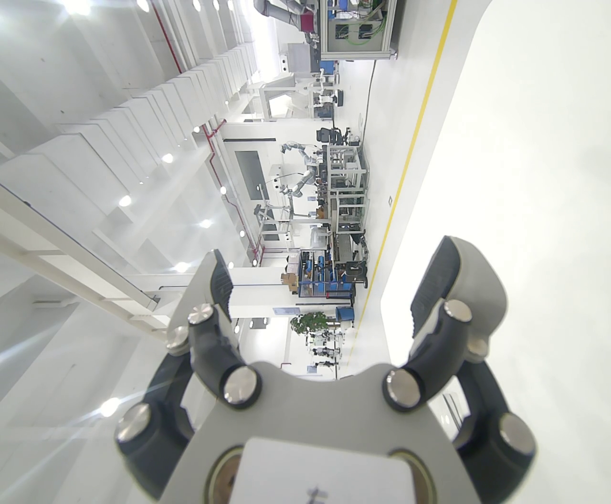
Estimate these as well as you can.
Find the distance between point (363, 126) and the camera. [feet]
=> About 14.7 ft.
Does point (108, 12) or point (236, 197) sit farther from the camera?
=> Point (236, 197).
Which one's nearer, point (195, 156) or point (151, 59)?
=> Point (151, 59).
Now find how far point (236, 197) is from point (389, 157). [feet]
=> About 15.4 ft.
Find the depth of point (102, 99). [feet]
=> About 9.6 ft.
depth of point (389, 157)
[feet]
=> About 9.8 ft.
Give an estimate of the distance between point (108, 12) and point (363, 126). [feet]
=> About 13.8 ft.
